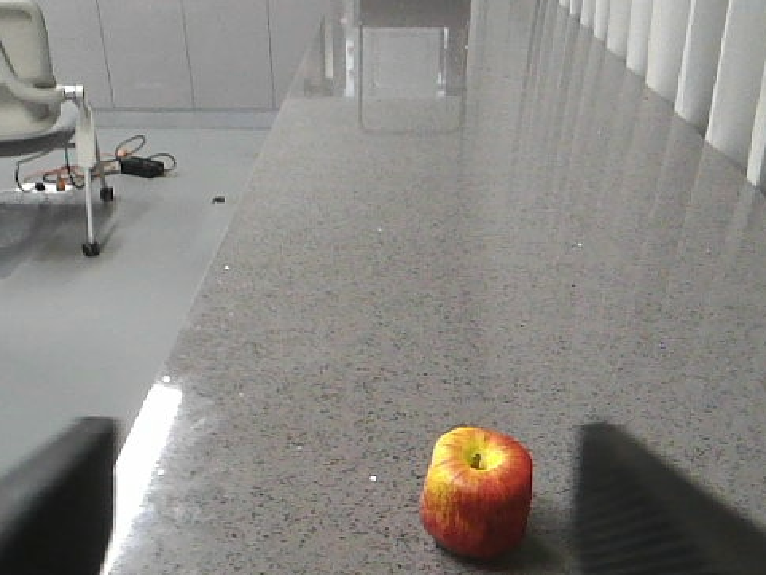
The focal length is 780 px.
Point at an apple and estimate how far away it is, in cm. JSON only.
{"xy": [476, 489], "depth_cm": 44.9}
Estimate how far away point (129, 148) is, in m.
3.84
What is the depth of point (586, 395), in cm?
62.7
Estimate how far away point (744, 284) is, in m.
0.79
